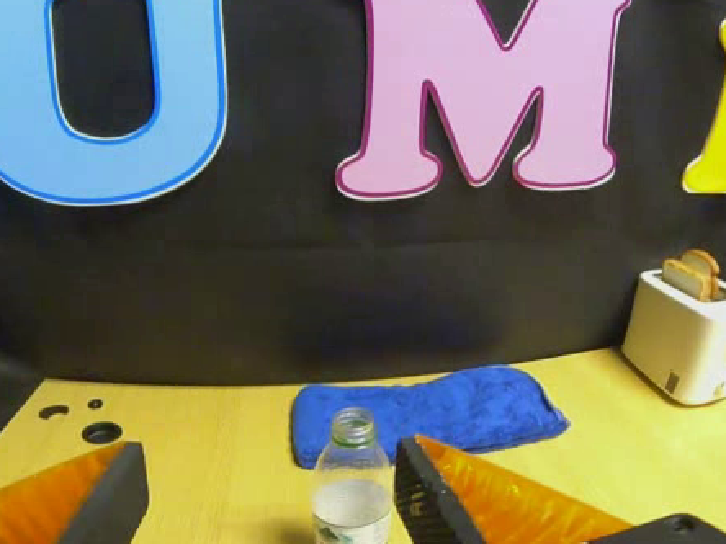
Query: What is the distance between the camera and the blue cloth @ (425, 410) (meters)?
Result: 0.653 m
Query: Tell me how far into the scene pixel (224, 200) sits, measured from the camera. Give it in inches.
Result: 20.2 in
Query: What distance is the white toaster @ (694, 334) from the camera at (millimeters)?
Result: 604 mm
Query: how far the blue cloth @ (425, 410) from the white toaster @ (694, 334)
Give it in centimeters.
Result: 37.9 cm
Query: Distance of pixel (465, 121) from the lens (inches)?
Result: 20.4 in
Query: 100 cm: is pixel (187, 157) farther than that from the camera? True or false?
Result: False
